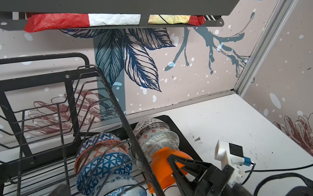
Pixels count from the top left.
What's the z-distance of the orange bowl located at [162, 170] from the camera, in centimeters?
31.9 centimeters

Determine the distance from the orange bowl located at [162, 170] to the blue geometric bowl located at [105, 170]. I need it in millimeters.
108 millimeters

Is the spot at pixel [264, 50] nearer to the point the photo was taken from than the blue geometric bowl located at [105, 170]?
no

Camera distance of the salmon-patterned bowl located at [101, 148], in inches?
12.3 inches

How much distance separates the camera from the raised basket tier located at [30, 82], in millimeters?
241 millimeters

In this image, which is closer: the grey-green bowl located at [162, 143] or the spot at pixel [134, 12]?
the spot at pixel [134, 12]

